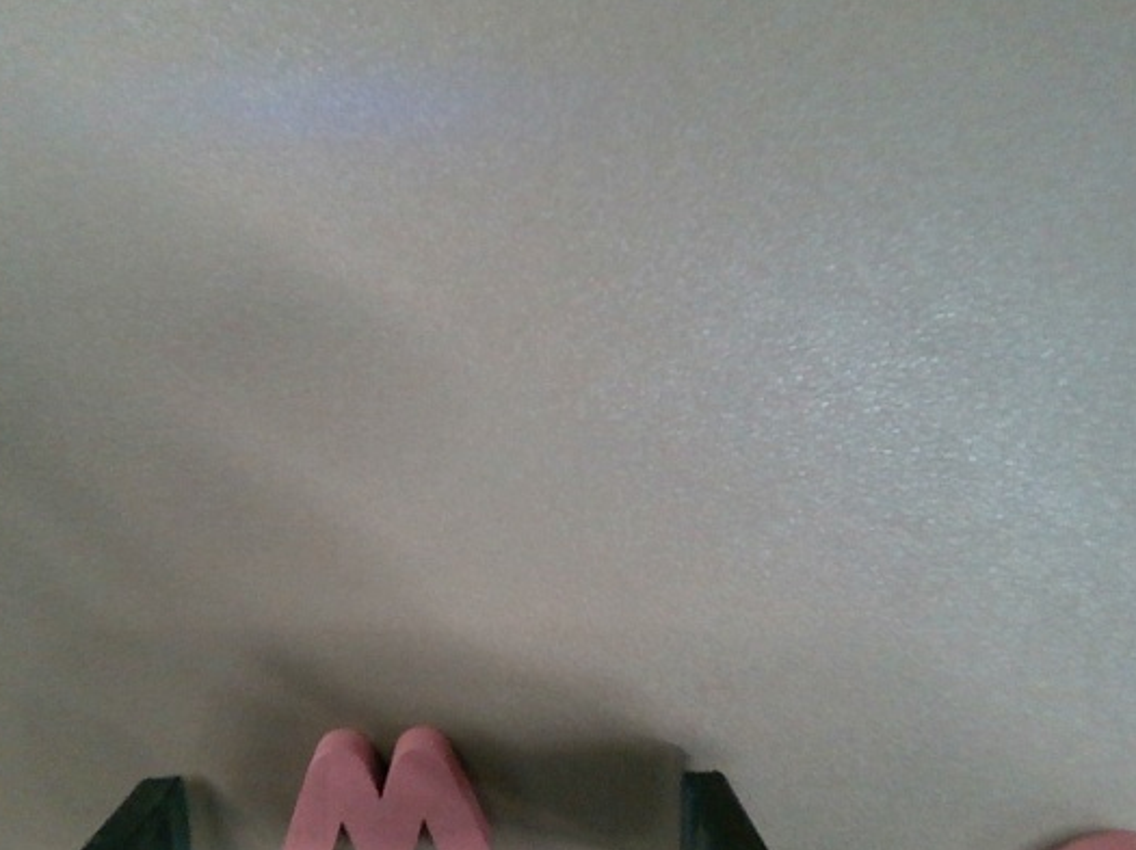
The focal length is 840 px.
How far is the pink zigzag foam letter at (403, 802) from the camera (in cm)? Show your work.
Physical size ~ 3.1 cm
Edge pixels: (298, 805), (477, 800)
Apparent size = sqrt((477 - 298)**2 + (805 - 800)**2) = 179 px
Distance from the camera = focal length * physical size / apparent size = 840 * 3.1 / 179 = 14.5 cm
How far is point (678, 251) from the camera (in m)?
0.140
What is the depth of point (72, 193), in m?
0.139
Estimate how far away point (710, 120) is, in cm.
13.7
